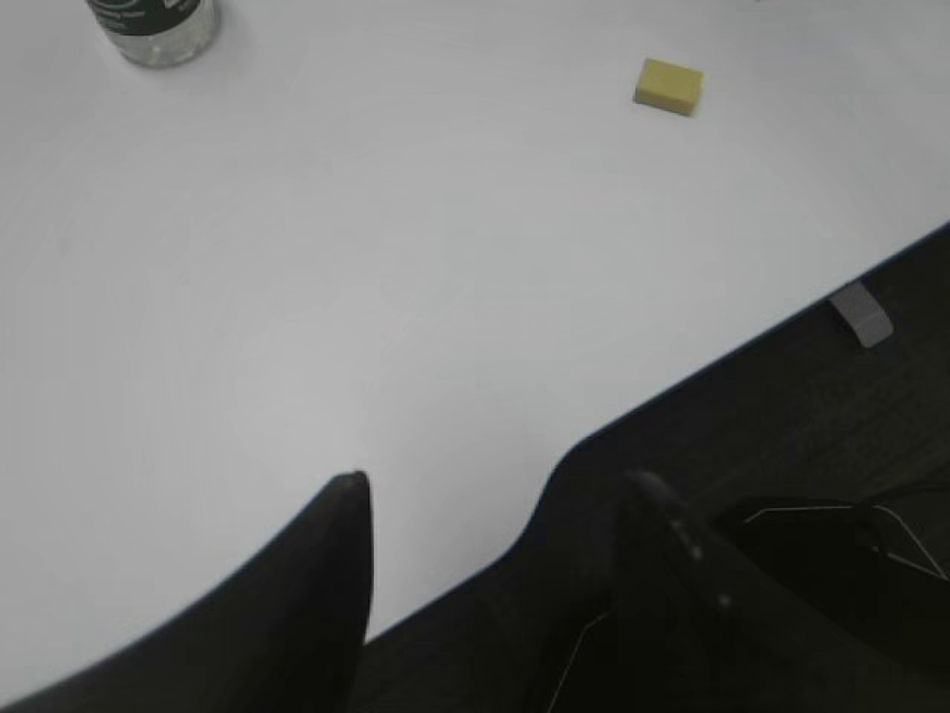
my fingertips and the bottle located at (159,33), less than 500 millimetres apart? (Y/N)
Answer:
Y
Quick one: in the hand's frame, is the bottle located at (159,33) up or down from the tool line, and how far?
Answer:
79 millimetres up
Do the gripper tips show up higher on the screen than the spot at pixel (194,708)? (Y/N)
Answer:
Y
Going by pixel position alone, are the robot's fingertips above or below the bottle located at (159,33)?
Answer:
below
